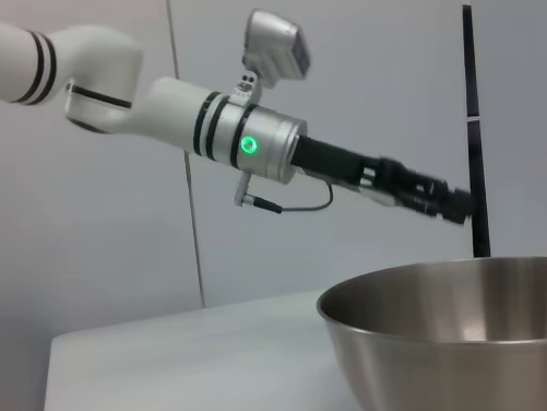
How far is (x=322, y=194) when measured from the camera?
2.885 ft

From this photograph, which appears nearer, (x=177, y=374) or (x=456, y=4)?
(x=177, y=374)

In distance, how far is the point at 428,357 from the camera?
33.7cm

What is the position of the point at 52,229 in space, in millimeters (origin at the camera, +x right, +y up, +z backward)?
(-258, -28, -781)

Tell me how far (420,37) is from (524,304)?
52.1 centimetres

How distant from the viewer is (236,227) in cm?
84.8

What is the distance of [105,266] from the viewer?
0.80m

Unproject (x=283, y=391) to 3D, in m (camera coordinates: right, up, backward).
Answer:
(0.008, -0.148, -0.521)

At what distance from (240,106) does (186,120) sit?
0.04 m

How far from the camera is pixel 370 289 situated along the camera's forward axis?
0.49 metres

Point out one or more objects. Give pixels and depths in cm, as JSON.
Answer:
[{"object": "bowl", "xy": [496, 367], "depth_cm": 32.4}]

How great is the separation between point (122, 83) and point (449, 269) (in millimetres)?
297

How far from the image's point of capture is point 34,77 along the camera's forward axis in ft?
1.64

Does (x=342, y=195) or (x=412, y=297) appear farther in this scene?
(x=342, y=195)

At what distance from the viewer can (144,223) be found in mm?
812

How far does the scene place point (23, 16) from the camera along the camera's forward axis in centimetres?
75.4

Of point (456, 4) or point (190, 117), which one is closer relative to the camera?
point (190, 117)

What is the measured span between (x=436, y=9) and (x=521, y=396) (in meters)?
0.69
